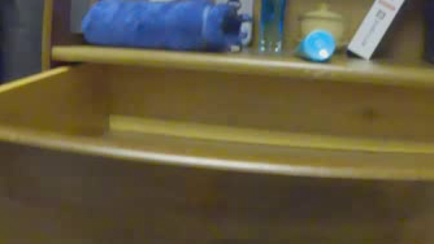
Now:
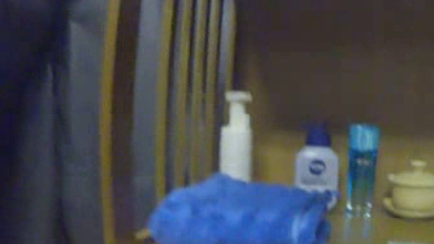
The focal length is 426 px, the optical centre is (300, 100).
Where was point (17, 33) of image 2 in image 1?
out of view
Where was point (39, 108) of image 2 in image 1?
out of view
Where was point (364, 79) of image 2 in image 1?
out of view
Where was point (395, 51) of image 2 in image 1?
out of view
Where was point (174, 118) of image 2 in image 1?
out of view
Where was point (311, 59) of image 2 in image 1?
out of view
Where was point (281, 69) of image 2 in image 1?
out of view
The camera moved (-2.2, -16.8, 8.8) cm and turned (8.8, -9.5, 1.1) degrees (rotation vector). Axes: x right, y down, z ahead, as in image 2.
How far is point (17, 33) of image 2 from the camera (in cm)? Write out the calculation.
Match in image 1: out of view, so can't triangulate
Depth ≈ 58.4 cm
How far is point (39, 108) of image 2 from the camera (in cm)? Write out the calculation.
Match in image 1: out of view, so can't triangulate
Depth ≈ 65.8 cm
